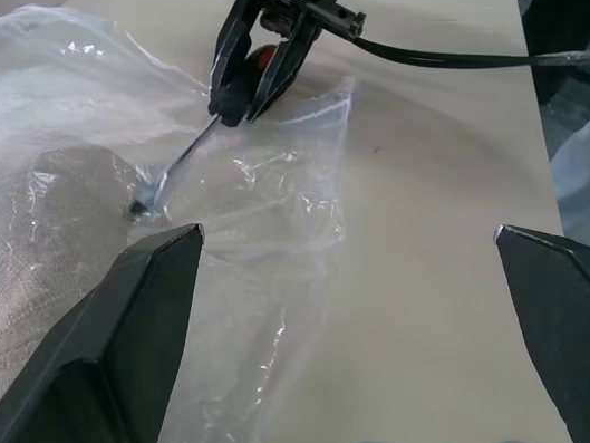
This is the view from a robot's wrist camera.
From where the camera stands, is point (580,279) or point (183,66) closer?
Point (580,279).
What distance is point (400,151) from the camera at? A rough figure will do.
27 centimeters.
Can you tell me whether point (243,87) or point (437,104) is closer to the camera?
Point (243,87).
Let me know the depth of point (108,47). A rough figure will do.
29 centimeters.
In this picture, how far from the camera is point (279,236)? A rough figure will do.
22 centimeters.
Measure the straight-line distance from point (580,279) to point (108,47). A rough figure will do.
31 centimeters.
